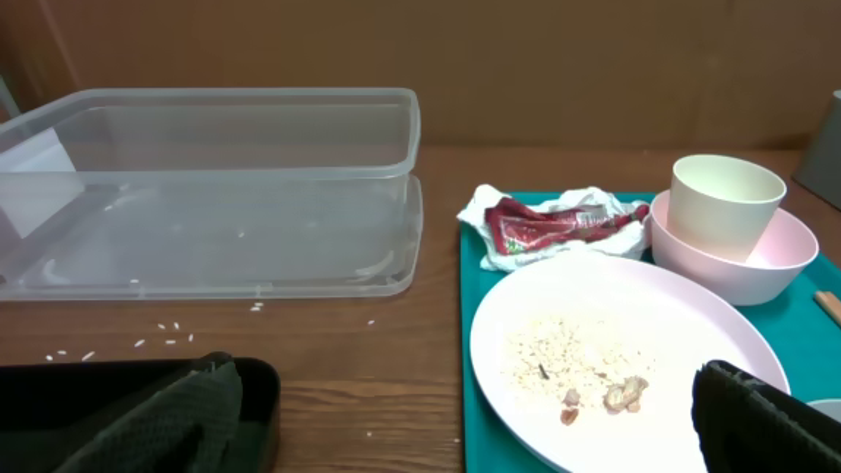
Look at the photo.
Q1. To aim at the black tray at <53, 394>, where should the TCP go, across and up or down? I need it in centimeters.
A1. Left: 22.4 centimeters, down: 12.8 centimeters

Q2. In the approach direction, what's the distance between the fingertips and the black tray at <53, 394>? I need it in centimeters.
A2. 11.3 centimeters

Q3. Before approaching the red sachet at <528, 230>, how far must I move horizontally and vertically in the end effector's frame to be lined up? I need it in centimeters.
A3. Right: 4.7 centimeters, down: 11.1 centimeters

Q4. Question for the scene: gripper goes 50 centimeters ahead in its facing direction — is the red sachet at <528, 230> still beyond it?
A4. No

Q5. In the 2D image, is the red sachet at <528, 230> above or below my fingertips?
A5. Above

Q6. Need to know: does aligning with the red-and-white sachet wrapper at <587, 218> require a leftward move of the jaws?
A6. No

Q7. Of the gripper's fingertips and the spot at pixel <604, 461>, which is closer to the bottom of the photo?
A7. The spot at pixel <604, 461>

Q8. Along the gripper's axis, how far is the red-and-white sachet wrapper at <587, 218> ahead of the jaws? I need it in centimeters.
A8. 28.6 centimeters

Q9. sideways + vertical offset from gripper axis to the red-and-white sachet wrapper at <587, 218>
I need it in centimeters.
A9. Right: 9.8 centimeters, down: 11.0 centimeters

